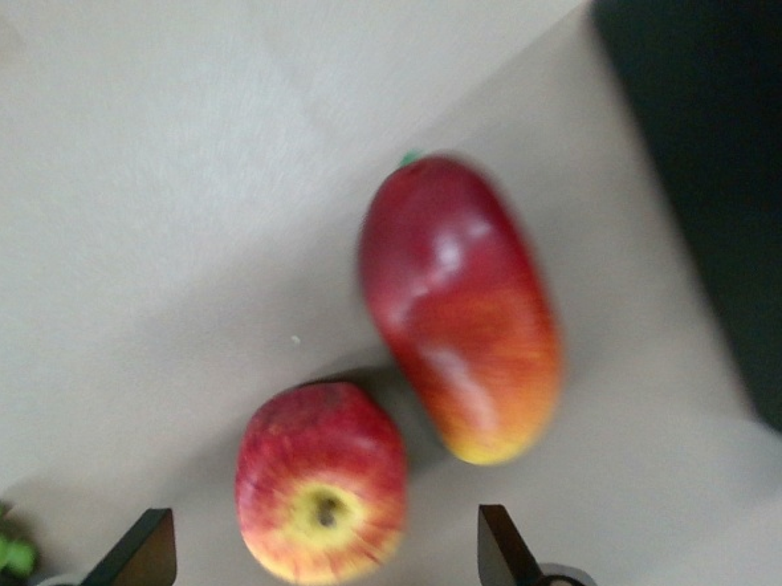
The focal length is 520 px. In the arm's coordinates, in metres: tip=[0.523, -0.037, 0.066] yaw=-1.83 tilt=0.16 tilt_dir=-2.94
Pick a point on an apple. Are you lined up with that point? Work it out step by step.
Apple: at (321, 477)
Where the gripper would land: (329, 499)
Offset right in the picture ≈ -0.003 m
Offset up in the picture ≈ 0.008 m
Picture right, in the arm's axes = (cos(yaw), sin(yaw)) = (cos(-1.83), sin(-1.83)) = (-0.256, -0.967)
Picture up, in the arm's axes = (-sin(yaw), cos(yaw)) = (0.967, -0.256)
Move = offset right · picture right + offset up · picture up = -0.003 · (-0.256, -0.967) + 0.008 · (0.967, -0.256) = (0.009, 0.001) m
Goal = tip + move = (0.523, -0.037) + (0.009, 0.001) = (0.532, -0.036) m
Length of the move = √(0.009² + 0.001²) = 0.009 m
Lined up (within 0.02 m)? 0.009 < 0.02, so yes
